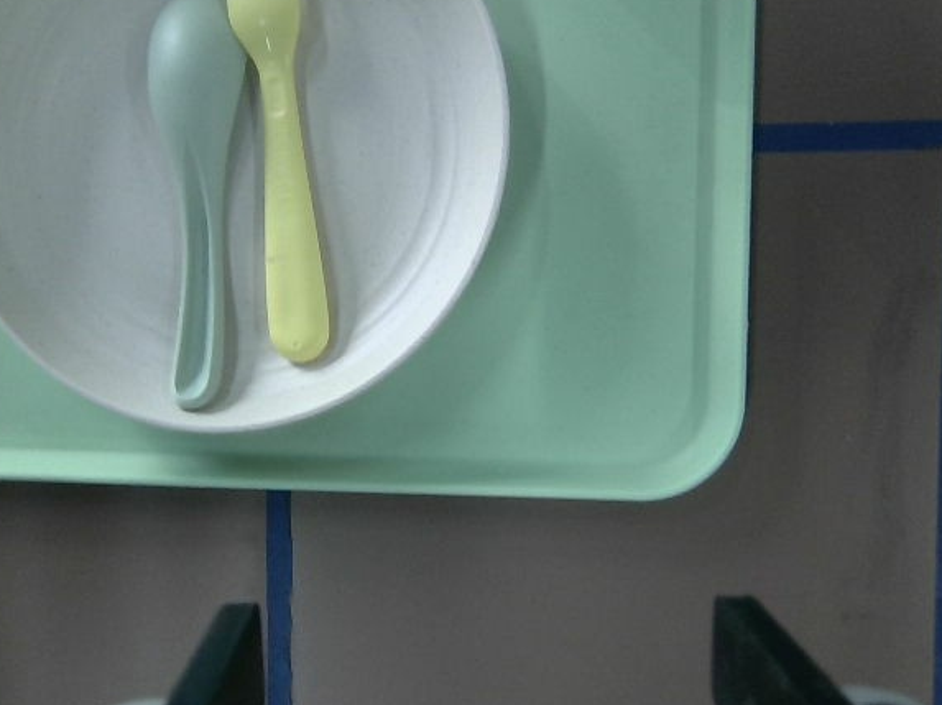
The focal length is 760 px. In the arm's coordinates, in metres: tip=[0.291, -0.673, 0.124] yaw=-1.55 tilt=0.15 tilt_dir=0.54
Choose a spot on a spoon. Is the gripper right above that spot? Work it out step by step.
Spoon: pixel (198, 63)
Going straight down, the gripper lands at: (488, 513)
Error right in the picture ≈ -0.095 m
Error up in the picture ≈ 0.161 m
Picture right, in the arm's axes = (cos(yaw), sin(yaw)) = (cos(-1.55), sin(-1.55)) = (0.021, -1.000)
Picture up, in the arm's axes = (-sin(yaw), cos(yaw)) = (1.000, 0.021)
Move = error right * picture right + error up * picture up = -0.095 * (0.021, -1.000) + 0.161 * (1.000, 0.021) = (0.159, 0.098) m
Goal = tip + move = (0.291, -0.673) + (0.159, 0.098) = (0.450, -0.575) m
Distance to move = sqrt(0.159^2 + 0.098^2) = 0.187 m
Lined up (within 0.02 m)? 0.187 >= 0.02, so no
